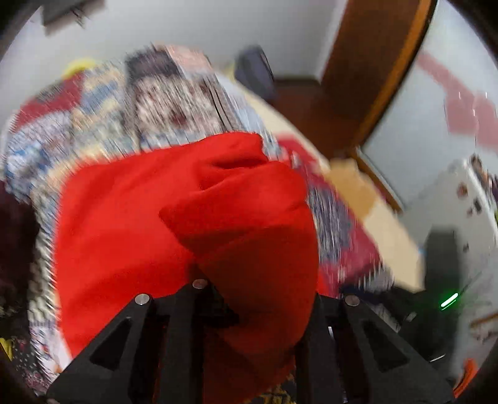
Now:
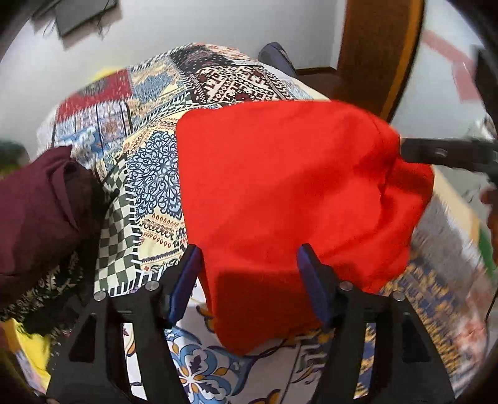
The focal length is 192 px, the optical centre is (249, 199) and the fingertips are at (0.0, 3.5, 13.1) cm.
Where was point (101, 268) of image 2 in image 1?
[30, 299]
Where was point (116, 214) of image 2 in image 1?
[37, 252]
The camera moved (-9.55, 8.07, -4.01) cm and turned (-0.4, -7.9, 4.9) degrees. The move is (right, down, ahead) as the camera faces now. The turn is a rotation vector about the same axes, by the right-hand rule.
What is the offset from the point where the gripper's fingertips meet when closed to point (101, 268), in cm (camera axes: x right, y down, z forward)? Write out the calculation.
Match in image 1: (30, 299)
Lens distortion: too large to triangulate
Depth ≈ 17.7 cm
Right of the camera ≈ -18.8 cm
Down from the camera ≈ 8.7 cm
Offset = (right, down, depth) - fingertips = (-18.8, 8.7, 17.7) - (0.0, 3.5, 13.1) = (-18.8, 5.2, 4.6) cm
Between the fingers? no
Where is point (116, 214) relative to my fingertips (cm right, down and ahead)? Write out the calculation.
Match in image 1: (37, 252)
Lens distortion: too large to triangulate
Depth ≈ 21.3 cm
Right of the camera ≈ -18.1 cm
Down from the camera ≈ 2.0 cm
Offset = (right, down, depth) - fingertips = (-18.1, 2.0, 21.3) - (0.0, 3.5, 13.1) = (-18.1, -1.5, 8.2) cm
Between the fingers? no
